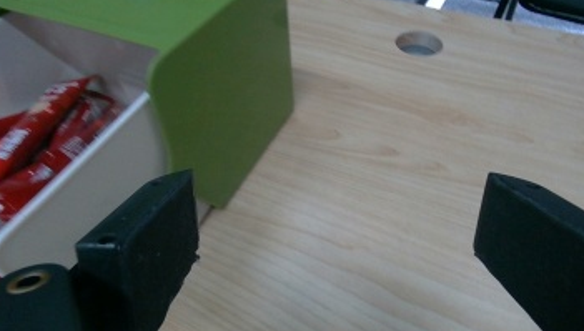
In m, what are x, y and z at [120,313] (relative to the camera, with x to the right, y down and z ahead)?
(-0.031, 0.027, 0.065)

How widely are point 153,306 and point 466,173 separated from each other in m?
0.258

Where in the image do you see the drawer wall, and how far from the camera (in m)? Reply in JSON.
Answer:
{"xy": [74, 202], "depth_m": 0.145}

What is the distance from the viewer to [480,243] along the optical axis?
9.1cm

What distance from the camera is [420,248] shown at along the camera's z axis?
0.771 feet

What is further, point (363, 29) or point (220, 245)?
point (363, 29)

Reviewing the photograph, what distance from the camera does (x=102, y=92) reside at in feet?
0.872

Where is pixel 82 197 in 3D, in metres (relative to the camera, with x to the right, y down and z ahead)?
(-0.085, 0.013, 0.148)

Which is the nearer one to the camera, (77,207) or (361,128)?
(77,207)

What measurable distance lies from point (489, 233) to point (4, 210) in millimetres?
189

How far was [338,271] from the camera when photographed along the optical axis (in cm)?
22.8

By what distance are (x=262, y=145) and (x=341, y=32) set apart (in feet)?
0.659

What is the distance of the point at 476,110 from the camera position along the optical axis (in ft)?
1.040

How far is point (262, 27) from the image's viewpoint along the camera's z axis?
0.234 meters

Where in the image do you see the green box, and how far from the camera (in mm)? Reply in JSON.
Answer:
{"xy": [200, 69], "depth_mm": 189}

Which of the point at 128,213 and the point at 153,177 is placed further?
the point at 153,177

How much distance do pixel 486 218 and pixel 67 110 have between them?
9.39 inches

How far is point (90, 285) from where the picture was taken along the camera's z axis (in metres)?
0.064

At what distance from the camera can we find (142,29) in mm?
181
